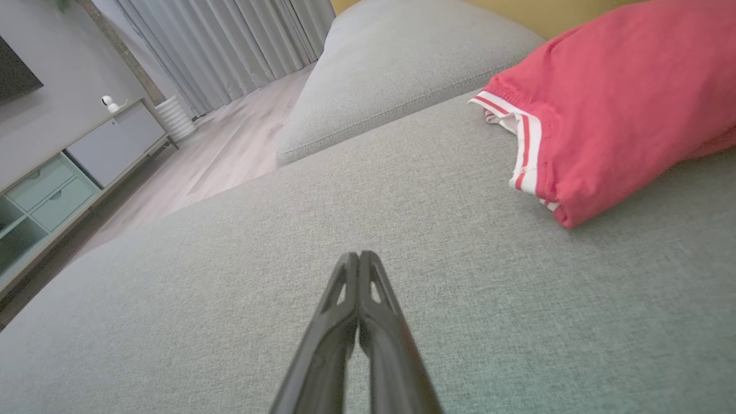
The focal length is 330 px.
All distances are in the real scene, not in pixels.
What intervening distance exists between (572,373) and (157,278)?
1.181 ft

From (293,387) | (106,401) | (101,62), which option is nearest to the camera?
(293,387)

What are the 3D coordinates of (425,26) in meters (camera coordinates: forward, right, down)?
(0.804, 0.134, -0.421)

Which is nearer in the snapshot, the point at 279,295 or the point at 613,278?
the point at 613,278

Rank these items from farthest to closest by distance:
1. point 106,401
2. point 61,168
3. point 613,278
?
point 61,168 → point 106,401 → point 613,278

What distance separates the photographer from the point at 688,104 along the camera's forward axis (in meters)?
0.167

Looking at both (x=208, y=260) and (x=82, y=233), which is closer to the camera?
(x=208, y=260)

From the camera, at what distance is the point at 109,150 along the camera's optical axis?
7.180ft

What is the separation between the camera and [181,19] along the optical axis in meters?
3.274

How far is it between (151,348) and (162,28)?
4.100m

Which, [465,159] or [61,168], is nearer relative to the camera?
[465,159]

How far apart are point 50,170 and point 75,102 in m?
0.953

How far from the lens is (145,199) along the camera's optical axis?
6.734 ft

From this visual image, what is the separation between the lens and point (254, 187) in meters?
0.427

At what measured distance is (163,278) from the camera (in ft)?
1.044

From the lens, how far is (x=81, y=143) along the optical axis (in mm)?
2008

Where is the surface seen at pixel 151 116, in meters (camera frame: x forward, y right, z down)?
(2.696, -1.807, -0.761)

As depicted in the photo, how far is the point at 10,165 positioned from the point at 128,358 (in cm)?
259.7

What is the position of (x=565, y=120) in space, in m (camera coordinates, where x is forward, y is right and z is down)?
(0.207, 0.120, -0.053)

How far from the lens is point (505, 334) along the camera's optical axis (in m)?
0.156

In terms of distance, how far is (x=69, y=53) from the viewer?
98.37 inches

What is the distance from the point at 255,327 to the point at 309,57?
368.3 centimetres

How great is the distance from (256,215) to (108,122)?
2.651 meters
